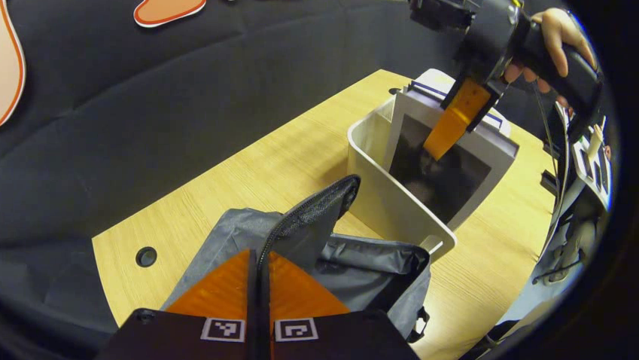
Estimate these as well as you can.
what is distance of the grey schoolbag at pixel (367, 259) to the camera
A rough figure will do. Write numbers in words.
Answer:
Fourteen inches
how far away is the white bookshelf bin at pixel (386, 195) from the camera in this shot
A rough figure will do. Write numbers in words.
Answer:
Fourteen inches
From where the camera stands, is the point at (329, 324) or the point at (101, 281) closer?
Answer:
The point at (329, 324)
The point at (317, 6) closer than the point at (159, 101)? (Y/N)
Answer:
N
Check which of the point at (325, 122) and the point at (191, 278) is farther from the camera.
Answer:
The point at (325, 122)
